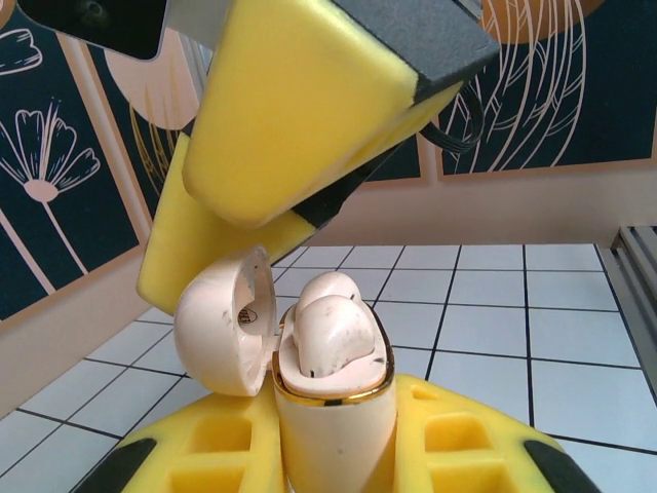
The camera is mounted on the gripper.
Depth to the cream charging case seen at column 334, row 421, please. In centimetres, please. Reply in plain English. The depth of the cream charging case seen at column 334, row 421 is 6.2 centimeters.
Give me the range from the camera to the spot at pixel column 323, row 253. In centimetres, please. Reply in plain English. Looking through the camera, the spot at pixel column 323, row 253 is about 79.8 centimeters away.
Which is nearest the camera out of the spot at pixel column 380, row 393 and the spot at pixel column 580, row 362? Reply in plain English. Between the spot at pixel column 380, row 393 and the spot at pixel column 580, row 362, the one that comes first in depth is the spot at pixel column 380, row 393.
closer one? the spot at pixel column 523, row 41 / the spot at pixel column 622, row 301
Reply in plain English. Out of the spot at pixel column 523, row 41 and the spot at pixel column 622, row 301, closest to the camera is the spot at pixel column 622, row 301.
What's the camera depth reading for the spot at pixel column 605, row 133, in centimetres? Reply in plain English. The distance between the lens and the spot at pixel column 605, row 133 is 61.8 centimeters.
